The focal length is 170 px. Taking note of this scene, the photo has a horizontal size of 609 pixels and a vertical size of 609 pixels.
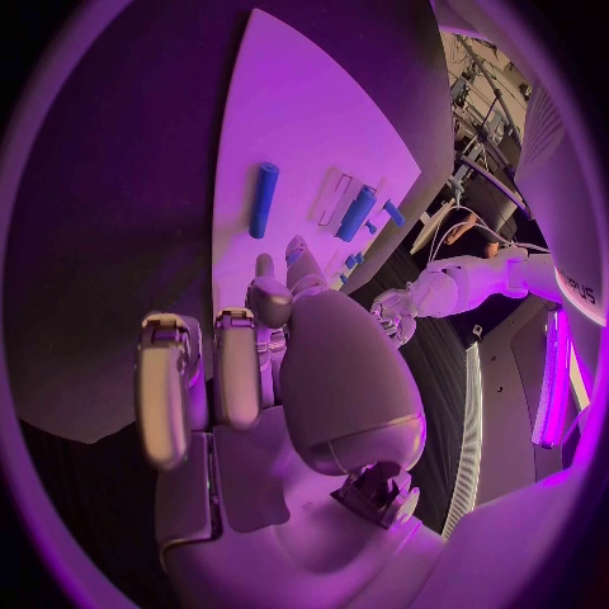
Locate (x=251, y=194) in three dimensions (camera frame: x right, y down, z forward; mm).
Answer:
(-38, -70, 122)

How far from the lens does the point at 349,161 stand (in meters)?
0.15

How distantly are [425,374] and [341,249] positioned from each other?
1.53 m

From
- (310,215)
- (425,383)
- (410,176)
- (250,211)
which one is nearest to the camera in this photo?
(250,211)

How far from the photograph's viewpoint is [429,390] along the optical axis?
3.846ft

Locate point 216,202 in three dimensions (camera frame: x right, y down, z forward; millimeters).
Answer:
(-61, -59, 107)

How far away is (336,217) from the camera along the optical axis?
0.19 meters

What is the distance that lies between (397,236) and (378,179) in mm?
411

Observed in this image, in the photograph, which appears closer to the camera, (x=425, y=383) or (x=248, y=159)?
(x=248, y=159)

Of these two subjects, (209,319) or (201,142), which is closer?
(201,142)

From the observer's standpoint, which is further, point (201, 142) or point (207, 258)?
point (207, 258)

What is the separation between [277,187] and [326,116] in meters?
0.06

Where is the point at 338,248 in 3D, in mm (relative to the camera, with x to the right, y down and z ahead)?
(67, -78, 287)

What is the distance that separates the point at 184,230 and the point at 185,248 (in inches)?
0.57

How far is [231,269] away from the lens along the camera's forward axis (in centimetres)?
16.6

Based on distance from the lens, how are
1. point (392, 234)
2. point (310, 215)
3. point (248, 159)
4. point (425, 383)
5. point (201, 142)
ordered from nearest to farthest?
point (201, 142), point (248, 159), point (310, 215), point (392, 234), point (425, 383)

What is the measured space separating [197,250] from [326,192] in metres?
0.14

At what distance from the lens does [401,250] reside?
2.04 m

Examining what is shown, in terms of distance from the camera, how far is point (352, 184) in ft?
0.53

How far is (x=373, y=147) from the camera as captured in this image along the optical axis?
15.4 cm

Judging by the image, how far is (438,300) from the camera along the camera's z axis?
30.6cm

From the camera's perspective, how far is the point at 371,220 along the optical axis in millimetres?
280

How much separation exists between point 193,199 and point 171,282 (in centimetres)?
6.8
